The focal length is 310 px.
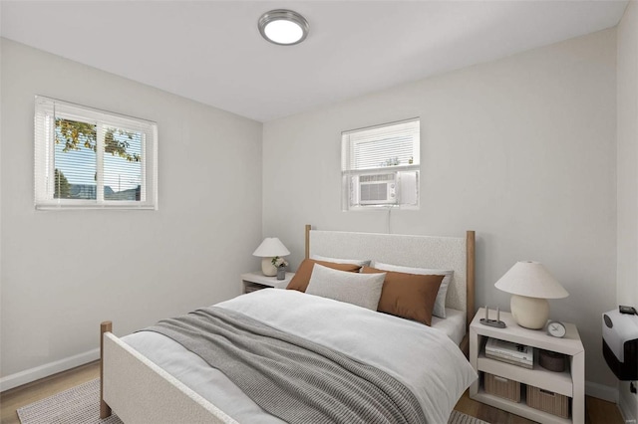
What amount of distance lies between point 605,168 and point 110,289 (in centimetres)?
404

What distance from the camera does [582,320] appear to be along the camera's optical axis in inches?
85.7

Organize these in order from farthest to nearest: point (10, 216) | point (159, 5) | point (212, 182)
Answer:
point (212, 182), point (10, 216), point (159, 5)

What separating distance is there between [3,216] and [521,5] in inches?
148

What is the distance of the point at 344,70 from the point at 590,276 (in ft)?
8.03

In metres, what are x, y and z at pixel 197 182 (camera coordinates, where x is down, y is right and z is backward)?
(-0.33, -1.36, -3.45)

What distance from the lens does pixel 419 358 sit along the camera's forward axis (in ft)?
5.27

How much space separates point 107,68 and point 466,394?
3918 millimetres

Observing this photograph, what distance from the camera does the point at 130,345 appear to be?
1723 millimetres

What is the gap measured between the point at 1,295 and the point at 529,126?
4.11 m

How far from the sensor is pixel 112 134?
2.80 metres

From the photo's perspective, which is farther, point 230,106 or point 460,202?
point 230,106

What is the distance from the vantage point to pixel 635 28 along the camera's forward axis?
5.67 feet

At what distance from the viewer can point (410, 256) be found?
9.17 ft

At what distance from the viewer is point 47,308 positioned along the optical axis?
242 centimetres

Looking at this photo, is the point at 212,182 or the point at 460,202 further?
the point at 212,182

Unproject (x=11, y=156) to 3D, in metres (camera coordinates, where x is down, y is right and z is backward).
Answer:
(-0.41, -2.26, -2.25)

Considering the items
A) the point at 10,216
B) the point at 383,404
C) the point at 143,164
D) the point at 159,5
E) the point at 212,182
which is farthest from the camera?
the point at 212,182

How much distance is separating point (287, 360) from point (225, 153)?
2830 millimetres

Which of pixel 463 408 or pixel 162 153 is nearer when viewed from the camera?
pixel 463 408

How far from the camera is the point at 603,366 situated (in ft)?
6.99

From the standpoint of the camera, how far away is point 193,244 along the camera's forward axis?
3410mm

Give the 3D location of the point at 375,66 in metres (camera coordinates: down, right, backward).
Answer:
(-1.25, 0.48, -2.61)
